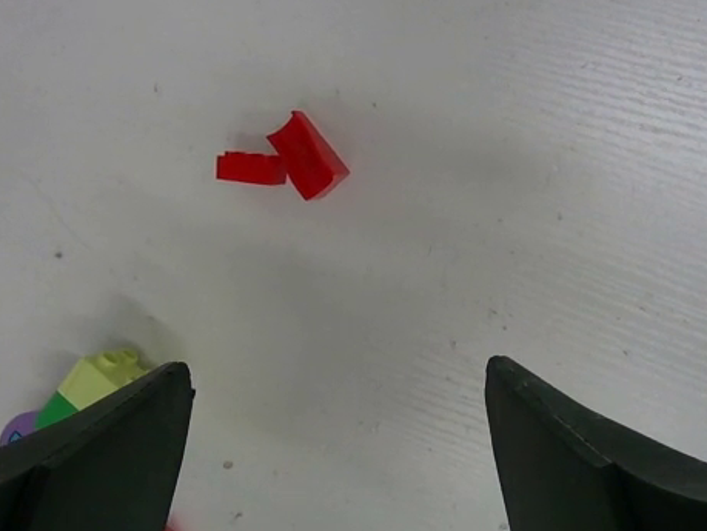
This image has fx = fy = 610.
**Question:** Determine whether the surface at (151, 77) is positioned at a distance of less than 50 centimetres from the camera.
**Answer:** yes

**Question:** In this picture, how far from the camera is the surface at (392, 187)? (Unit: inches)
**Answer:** The surface at (392, 187) sits about 9.3 inches away.

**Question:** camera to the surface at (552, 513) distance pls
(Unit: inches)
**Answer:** Roughly 3.8 inches from the viewpoint.

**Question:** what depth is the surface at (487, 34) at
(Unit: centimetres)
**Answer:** I'd say 21.7 centimetres.

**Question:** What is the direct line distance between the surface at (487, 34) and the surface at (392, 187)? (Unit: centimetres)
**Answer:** roughly 6.4 centimetres

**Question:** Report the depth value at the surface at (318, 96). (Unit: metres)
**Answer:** Approximately 0.240 metres.

